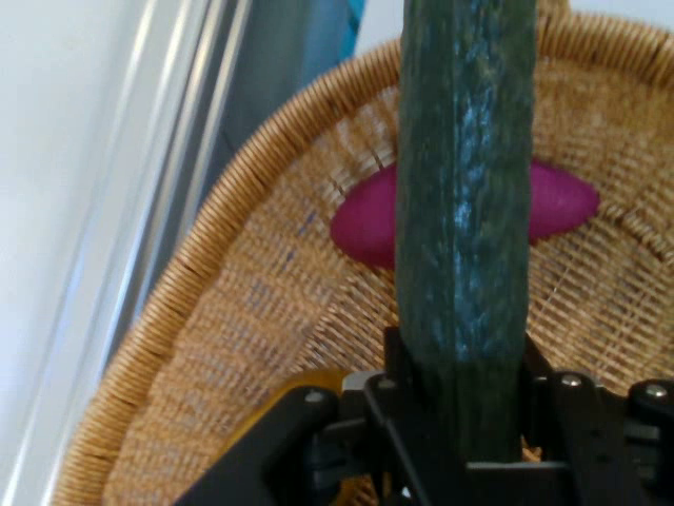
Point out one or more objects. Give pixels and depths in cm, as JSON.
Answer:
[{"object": "black linkage", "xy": [412, 445], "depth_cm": 10.9}, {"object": "cucumber", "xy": [464, 211], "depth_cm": 14.5}]

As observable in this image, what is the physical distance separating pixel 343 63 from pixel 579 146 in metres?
0.108

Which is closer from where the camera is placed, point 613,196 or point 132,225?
point 613,196

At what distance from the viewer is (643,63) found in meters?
0.231

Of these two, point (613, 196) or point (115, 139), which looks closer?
point (613, 196)

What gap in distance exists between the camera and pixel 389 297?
0.312m

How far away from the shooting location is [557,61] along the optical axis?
0.249 meters

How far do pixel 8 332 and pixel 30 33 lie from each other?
0.637ft

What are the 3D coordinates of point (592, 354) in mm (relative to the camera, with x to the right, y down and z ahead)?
(109, 44, 274)

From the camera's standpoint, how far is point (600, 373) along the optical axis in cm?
27.0

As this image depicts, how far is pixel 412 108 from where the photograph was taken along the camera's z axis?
152 mm

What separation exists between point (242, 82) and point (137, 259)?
0.183m

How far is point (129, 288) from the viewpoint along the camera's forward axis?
0.413m

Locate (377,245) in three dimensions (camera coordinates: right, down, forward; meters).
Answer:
(0.018, -0.003, 0.279)

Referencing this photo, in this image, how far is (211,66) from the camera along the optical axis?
467 mm

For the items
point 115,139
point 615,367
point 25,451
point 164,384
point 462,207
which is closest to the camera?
point 462,207

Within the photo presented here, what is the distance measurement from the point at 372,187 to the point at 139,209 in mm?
204

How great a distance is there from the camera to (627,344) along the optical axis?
0.269m
